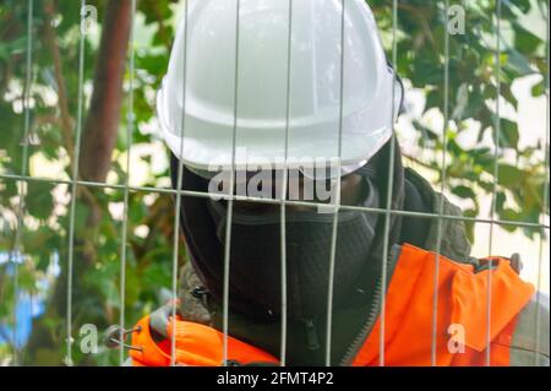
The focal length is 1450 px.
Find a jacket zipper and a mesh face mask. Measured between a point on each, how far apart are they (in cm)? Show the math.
Jacket zipper: at (372, 309), depth ≈ 140.5 cm
Mesh face mask: at (299, 254), depth ≈ 137.3 cm
Gap across the image ≈ 9.0 cm
Depth gap = 140.5 - 137.3 = 3.2 cm
Total distance = √(gap across the image² + depth gap²) = √(9.0² + 3.2²) = 9.6 cm
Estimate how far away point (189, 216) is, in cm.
139.8
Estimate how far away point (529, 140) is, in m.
1.53
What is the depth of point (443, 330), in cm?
142.3
